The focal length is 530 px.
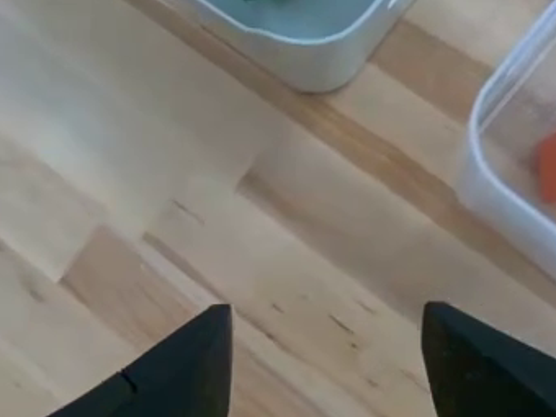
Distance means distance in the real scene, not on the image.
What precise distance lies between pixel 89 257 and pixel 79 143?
0.191 feet

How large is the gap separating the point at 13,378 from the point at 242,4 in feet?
0.711

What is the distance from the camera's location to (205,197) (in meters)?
0.259

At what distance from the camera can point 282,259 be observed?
251 millimetres

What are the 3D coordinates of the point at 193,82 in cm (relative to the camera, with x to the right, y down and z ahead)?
(-4.2, -6.2, 26.6)

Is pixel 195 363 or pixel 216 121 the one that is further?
pixel 216 121

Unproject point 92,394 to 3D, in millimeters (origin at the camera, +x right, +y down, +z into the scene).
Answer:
(-24, 24, 67)

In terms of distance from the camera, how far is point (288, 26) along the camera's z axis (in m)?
0.260

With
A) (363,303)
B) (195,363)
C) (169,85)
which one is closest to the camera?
(195,363)

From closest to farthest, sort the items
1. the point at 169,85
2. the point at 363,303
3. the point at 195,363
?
the point at 195,363
the point at 363,303
the point at 169,85

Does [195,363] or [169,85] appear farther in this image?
[169,85]

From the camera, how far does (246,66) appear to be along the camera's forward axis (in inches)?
10.40

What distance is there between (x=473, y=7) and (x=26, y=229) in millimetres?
244

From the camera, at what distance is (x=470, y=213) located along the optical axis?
24.4 centimetres

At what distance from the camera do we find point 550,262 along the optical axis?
23.7 centimetres

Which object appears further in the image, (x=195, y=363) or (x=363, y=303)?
(x=363, y=303)

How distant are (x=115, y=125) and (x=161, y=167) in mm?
33

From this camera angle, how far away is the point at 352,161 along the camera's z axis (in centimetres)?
25.3

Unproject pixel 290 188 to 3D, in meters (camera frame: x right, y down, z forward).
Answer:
(0.006, -0.009, 0.254)

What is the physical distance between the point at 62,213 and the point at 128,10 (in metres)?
0.108

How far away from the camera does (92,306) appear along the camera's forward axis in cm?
25.8

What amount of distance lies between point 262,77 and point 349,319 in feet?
0.407

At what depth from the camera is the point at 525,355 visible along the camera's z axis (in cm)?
7.8
